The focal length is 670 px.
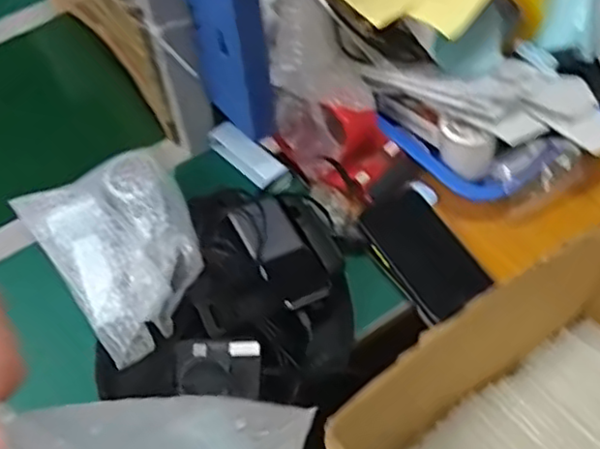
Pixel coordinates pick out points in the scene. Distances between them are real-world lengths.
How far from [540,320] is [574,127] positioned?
0.649 feet

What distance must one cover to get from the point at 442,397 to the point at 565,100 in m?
0.339

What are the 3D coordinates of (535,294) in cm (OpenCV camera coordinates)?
(21.4, 6.5, 60.1)

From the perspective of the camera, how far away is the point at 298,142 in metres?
0.722

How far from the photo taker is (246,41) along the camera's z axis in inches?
24.63

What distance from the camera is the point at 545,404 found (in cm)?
64.1

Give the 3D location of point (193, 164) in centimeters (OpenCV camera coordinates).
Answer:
(-12.3, -6.5, 77.4)

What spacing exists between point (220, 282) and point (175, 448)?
31.5 cm

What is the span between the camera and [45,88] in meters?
0.976

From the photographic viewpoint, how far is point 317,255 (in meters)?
0.624

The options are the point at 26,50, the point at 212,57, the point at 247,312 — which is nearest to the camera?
the point at 247,312

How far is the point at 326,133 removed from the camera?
2.383 feet

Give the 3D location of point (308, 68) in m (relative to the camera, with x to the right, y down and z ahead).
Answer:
(0.008, -0.162, 0.724)

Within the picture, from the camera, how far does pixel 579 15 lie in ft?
2.523

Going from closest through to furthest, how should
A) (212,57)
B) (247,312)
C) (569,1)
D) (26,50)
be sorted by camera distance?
(247,312)
(212,57)
(569,1)
(26,50)

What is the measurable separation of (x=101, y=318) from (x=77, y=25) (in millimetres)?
524

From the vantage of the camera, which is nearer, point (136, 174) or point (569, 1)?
point (136, 174)

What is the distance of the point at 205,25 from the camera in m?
0.635

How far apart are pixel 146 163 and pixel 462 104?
1.055ft

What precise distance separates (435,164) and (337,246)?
148 mm

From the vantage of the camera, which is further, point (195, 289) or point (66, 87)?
point (66, 87)

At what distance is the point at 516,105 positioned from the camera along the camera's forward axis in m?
0.685
